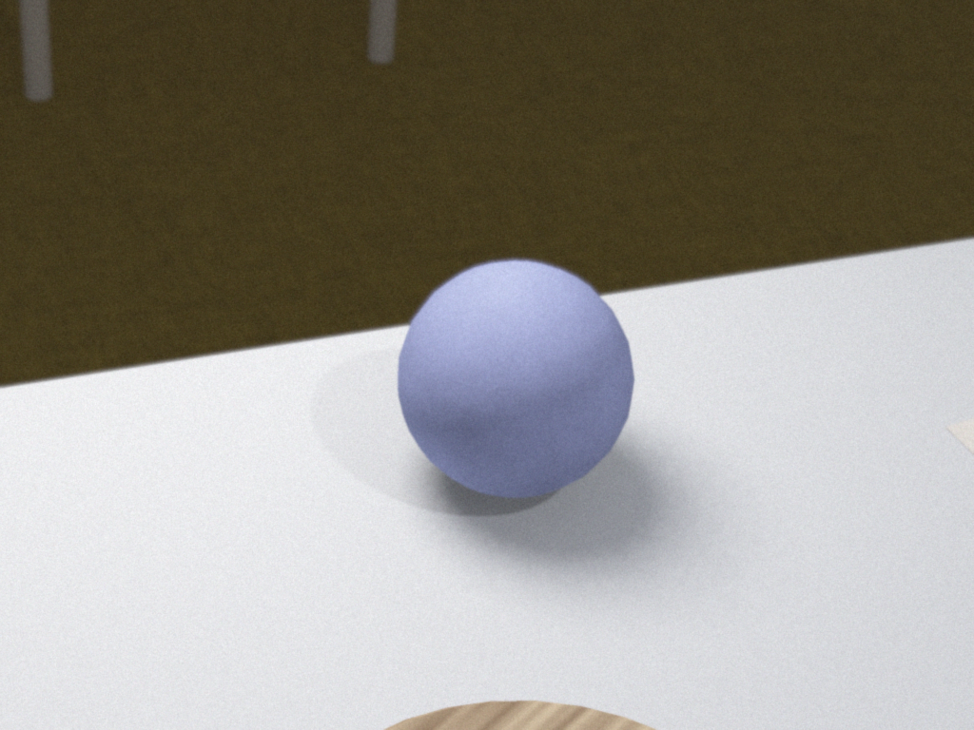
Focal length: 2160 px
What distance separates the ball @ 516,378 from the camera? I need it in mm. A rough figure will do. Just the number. 490
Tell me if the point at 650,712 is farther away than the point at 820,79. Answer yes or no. No
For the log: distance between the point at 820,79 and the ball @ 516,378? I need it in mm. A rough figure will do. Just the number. 2021
